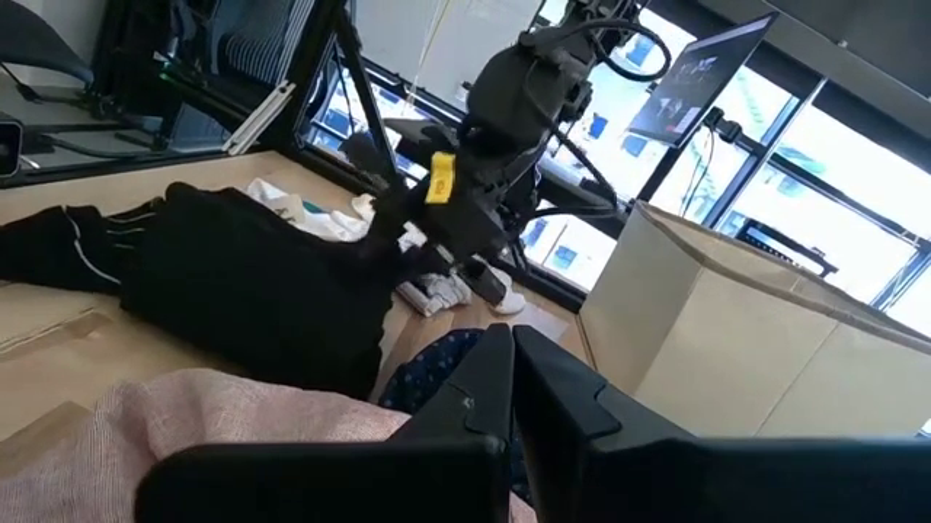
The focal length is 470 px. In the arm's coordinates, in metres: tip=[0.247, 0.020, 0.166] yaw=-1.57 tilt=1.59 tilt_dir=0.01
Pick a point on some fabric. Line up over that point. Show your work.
Fabric: at (105, 458)
Where the gripper would land: below the picture
Error right in the picture ≈ -0.111 m
Error up in the picture ≈ 0.081 m
Picture right, in the arm's axes = (cos(yaw), sin(yaw)) = (cos(-1.57), sin(-1.57)) = (0.001, -1.000)
Picture up, in the arm's axes = (-sin(yaw), cos(yaw)) = (1.000, 0.001)
Move = error right · picture right + error up · picture up = -0.111 · (0.001, -1.000) + 0.081 · (1.000, 0.001) = (0.081, 0.111) m
New position = tip + move = (0.247, 0.020) + (0.081, 0.111) = (0.328, 0.131) m
Length of the move = √(0.081² + 0.111²) = 0.137 m
Lined up to begin with (within 0.02 m)? 0.137 ≥ 0.02, so no
